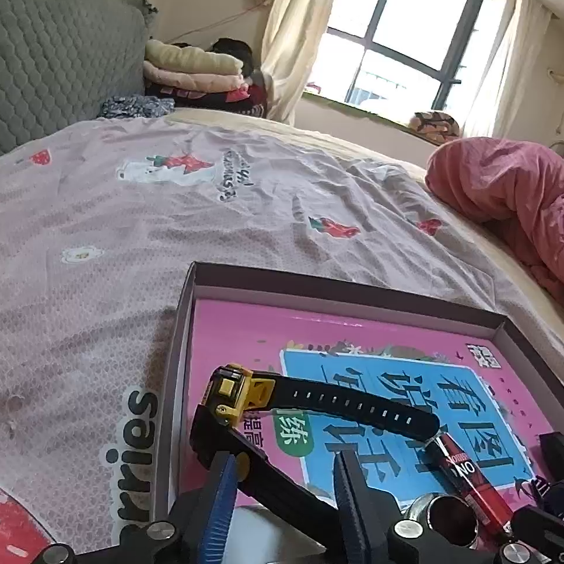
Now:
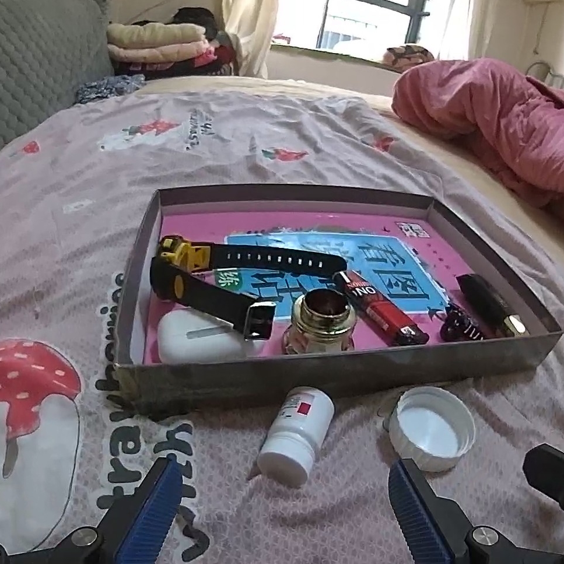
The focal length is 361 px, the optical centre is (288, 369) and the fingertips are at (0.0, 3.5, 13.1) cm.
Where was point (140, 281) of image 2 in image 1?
[172, 419]
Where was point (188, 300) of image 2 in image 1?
[252, 488]
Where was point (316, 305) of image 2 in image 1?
[439, 529]
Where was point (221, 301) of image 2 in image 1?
[307, 510]
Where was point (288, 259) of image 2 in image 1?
[370, 408]
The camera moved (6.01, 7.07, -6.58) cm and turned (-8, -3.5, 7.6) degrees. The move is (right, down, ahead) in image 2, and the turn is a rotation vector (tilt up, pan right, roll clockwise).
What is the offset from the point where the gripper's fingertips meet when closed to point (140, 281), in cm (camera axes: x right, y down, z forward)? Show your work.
In image 1: (172, 419)
Lens distortion: too large to triangulate
Depth ≈ 22.3 cm
Right of the camera ≈ -10.0 cm
Down from the camera ≈ -5.9 cm
From the fingertips = (right, down, depth) - fingertips = (-10.0, -5.9, 22.3) - (0.0, 3.5, 13.1) = (-10.0, -9.4, 9.2) cm
Would closing now pinch that exact spot? no
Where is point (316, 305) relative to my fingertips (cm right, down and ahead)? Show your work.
In image 1: (439, 529)
Lens distortion: too large to triangulate
Depth ≈ 19.3 cm
Right of the camera = (x - centre x) × depth / focal length = (316 - 288) × 19.3 / 361 = 1.5 cm
Down from the camera = (y - centre y) × depth / focal length = (305 - 369) × 19.3 / 361 = -3.4 cm
From the fingertips = (right, down, depth) - fingertips = (1.5, -3.4, 19.3) - (0.0, 3.5, 13.1) = (1.5, -6.9, 6.2) cm
Would closing now pinch that exact spot? no
